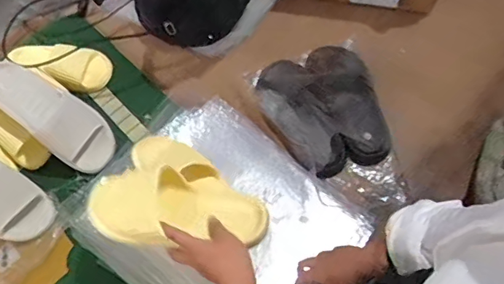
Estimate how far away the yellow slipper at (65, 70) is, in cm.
103.5
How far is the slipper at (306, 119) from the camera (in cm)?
89.4
